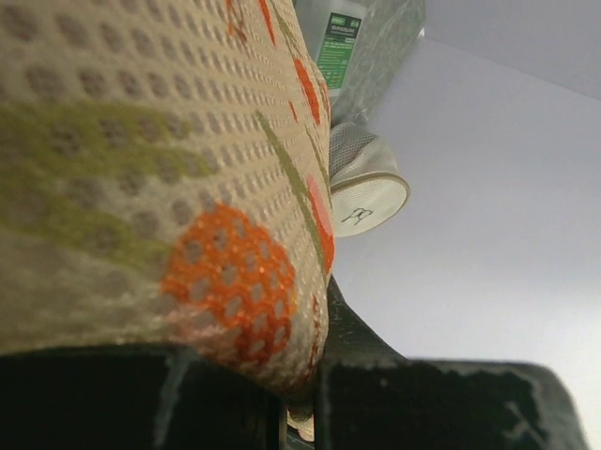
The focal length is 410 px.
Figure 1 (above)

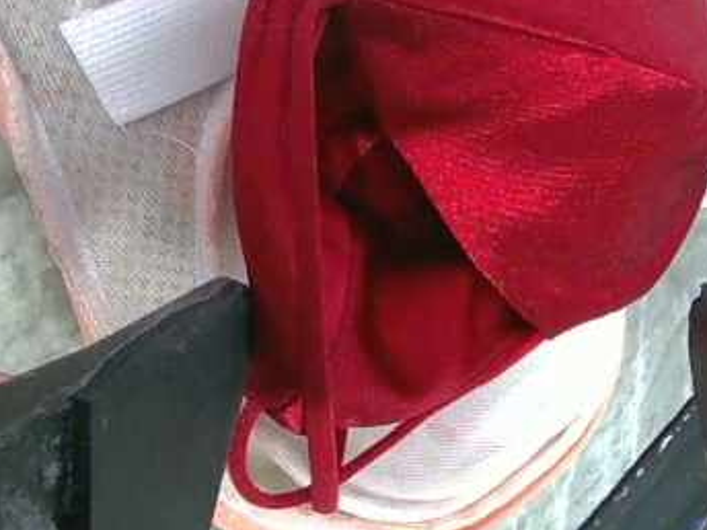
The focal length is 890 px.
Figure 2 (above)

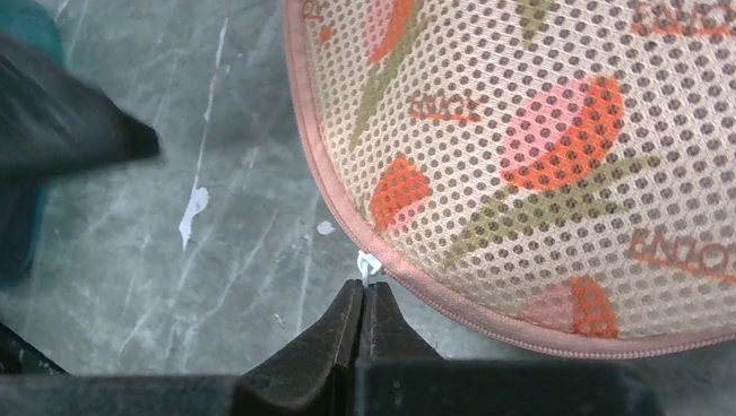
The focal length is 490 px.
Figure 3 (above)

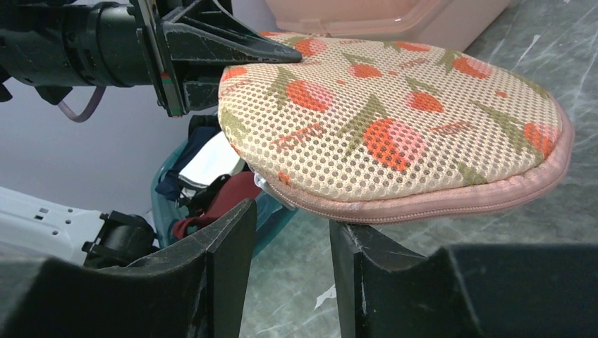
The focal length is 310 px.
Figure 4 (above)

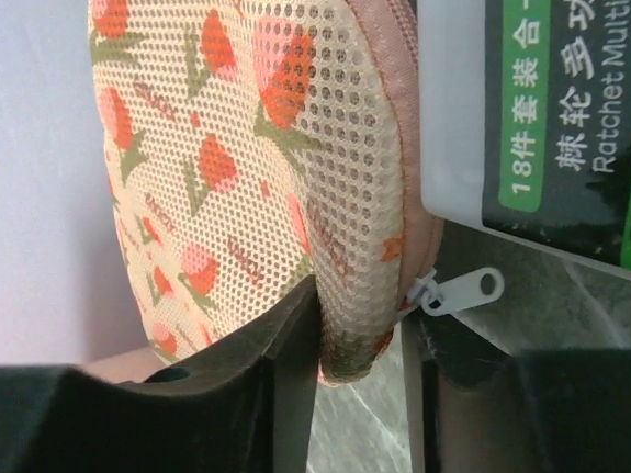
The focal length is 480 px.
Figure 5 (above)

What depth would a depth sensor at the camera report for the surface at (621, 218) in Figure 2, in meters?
0.158
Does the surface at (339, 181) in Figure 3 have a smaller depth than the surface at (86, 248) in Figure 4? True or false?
True
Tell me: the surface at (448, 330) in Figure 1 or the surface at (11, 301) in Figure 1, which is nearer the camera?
surface at (11, 301) in Figure 1
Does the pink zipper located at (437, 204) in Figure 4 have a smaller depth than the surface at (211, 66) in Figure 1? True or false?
False
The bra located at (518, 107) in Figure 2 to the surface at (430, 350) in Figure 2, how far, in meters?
0.050
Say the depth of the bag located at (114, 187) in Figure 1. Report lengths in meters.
0.047
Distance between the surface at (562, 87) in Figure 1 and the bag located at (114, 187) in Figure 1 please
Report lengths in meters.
0.859
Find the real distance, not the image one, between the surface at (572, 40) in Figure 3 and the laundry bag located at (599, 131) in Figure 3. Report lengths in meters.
0.021
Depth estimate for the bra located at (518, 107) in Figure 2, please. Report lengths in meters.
0.148
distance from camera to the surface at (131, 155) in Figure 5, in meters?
0.208
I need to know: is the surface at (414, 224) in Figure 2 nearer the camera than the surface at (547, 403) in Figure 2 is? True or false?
True
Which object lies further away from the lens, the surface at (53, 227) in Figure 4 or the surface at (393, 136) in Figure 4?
surface at (53, 227) in Figure 4
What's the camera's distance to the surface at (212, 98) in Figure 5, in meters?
0.152
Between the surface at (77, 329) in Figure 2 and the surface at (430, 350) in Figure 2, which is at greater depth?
surface at (77, 329) in Figure 2
